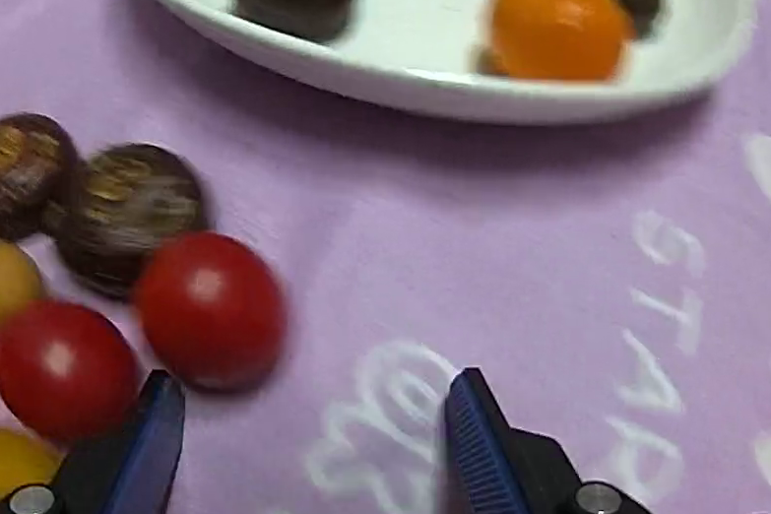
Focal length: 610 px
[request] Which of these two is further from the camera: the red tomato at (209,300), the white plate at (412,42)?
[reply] The white plate
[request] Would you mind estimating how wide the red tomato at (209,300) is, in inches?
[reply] 1.3 in
